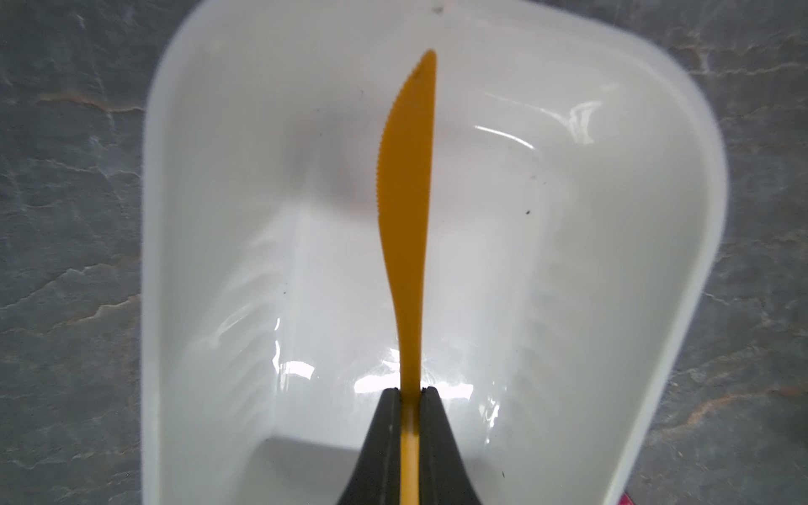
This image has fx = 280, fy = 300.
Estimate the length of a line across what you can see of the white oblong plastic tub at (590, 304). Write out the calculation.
Physical size ≈ 16.5 cm
Edges: (144, 252), (714, 252)
Apparent size = 714 - 144 = 570 px
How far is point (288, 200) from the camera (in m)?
0.137
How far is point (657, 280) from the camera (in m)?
0.094
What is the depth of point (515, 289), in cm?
15.2
